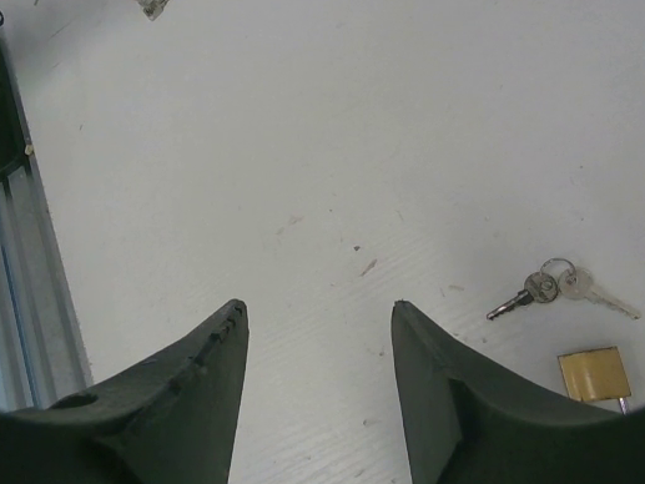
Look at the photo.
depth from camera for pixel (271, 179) Roughly 15 inches from the viewpoint.
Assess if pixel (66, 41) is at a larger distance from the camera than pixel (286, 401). yes
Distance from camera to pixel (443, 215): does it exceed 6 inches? yes
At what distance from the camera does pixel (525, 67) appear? Pixel (525, 67) sits about 13 inches away.
